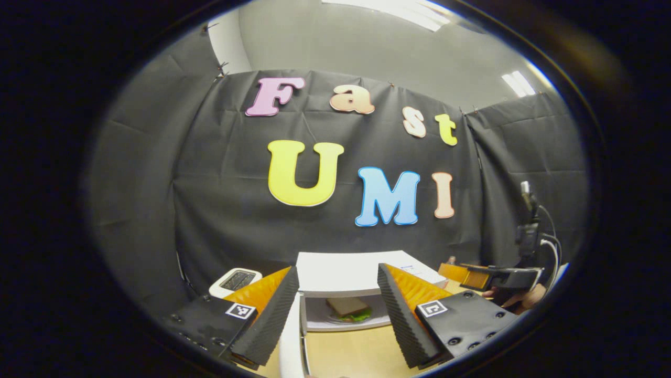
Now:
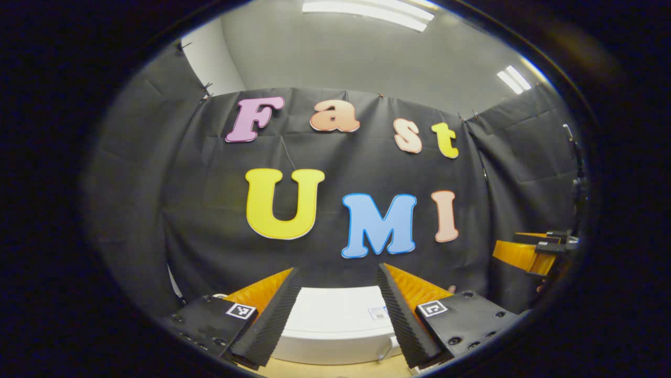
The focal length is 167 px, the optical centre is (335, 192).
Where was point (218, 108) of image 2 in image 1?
[236, 85]
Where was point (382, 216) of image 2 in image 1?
[391, 189]
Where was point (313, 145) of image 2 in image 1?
[333, 122]
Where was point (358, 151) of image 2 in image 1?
[372, 131]
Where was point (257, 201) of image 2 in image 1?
[280, 170]
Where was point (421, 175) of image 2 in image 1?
[424, 157]
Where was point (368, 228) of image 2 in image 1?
[379, 198]
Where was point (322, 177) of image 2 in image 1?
[341, 150]
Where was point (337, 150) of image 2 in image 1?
[354, 129]
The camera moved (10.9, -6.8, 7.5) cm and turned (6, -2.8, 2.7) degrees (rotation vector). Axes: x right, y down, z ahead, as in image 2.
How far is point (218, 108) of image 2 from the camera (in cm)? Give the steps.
Match in image 1: (236, 85)
Lens distortion: too large to triangulate
Depth ~ 70.6 cm
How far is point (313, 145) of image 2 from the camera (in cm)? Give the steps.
Match in image 1: (333, 122)
Lens distortion: too large to triangulate
Depth ~ 75.3 cm
